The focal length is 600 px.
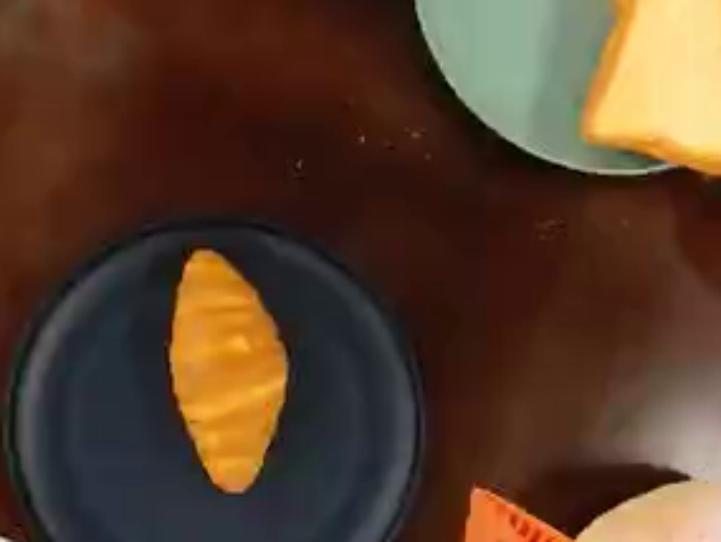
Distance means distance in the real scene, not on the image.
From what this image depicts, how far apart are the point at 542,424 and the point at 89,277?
0.298 m

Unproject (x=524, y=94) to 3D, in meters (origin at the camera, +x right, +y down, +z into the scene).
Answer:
(0.095, -0.103, 0.426)

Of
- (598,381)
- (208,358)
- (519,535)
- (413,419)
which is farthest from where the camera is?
(598,381)

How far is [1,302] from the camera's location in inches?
13.67

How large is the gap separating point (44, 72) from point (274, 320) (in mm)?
212

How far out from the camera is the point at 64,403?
1.111 ft

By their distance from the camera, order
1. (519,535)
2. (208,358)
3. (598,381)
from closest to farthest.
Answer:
(519,535)
(208,358)
(598,381)

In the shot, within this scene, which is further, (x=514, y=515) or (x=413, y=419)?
(x=413, y=419)

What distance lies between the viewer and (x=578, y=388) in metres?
0.415

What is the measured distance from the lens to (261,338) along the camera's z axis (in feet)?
1.086

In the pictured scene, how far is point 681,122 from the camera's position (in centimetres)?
40.8

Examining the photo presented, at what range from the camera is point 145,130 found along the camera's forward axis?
38.3cm

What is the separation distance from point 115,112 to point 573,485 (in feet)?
1.223

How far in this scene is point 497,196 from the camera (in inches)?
16.61

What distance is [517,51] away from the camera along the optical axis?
1.411 feet

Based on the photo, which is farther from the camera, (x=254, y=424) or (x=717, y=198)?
(x=717, y=198)

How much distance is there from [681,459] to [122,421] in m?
0.355

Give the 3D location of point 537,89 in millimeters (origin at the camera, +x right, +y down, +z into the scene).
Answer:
(102, -106, 428)

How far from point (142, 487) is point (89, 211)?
177 millimetres

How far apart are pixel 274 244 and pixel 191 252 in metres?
0.050

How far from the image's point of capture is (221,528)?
0.348 meters

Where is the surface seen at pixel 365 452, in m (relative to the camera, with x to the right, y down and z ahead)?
(0.004, 0.111, 0.370)

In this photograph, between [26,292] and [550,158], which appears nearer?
[26,292]
